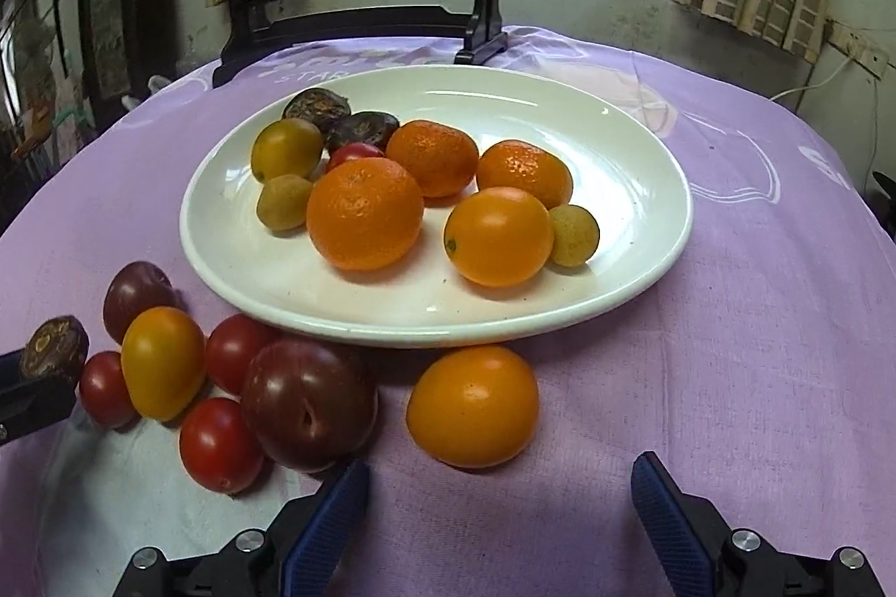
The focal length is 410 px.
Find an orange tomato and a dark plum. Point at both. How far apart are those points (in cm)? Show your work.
Orange tomato: pixel (473, 405), depth ≈ 10.6 cm
Dark plum: pixel (308, 405), depth ≈ 9.7 cm
Difference across the image ≈ 4.3 cm
Depth difference = 10.6 - 9.7 = 0.9 cm
Distance = sqrt(difference across the image^2 + depth difference^2) = sqrt(4.3^2 + 0.9^2) = 4.4 cm
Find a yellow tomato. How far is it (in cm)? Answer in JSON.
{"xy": [163, 361], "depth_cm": 10.3}
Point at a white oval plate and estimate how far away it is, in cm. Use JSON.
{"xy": [631, 185], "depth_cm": 20.5}
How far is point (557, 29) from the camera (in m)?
0.772
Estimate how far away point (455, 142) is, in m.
0.166
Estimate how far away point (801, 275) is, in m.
0.187
